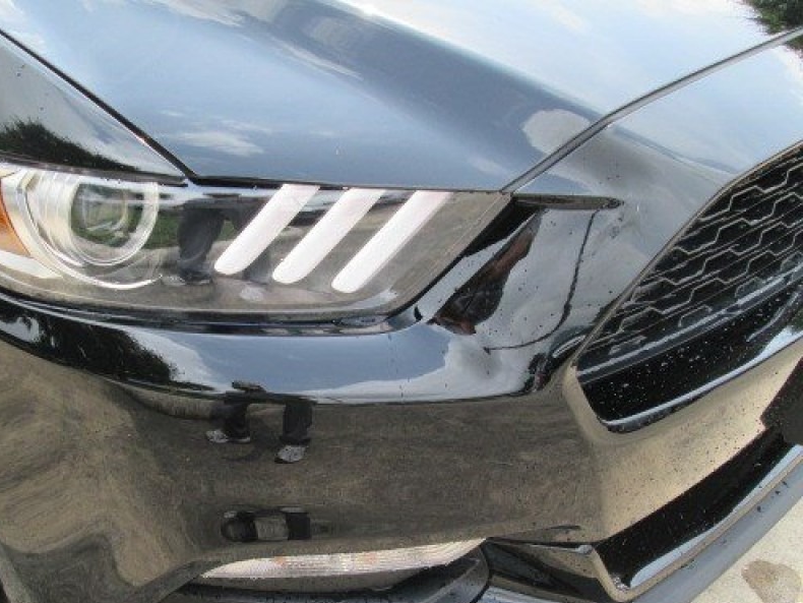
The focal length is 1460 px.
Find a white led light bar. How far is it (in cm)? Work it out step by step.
Pixel: (345, 562)
Endpoints: (203, 575), (483, 541)
Span in pixels = √((483 - 203)² + (575 - 541)²) = 282 px
Actual span ≈ 28.0 cm
Depth = focal length · actual span / span in pixels = 1460 · 28.0 / 282 = 145.0 cm
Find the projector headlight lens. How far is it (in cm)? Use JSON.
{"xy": [183, 234], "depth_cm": 130.0}
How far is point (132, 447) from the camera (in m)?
1.318
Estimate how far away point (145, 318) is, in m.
1.300
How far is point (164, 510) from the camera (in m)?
1.346
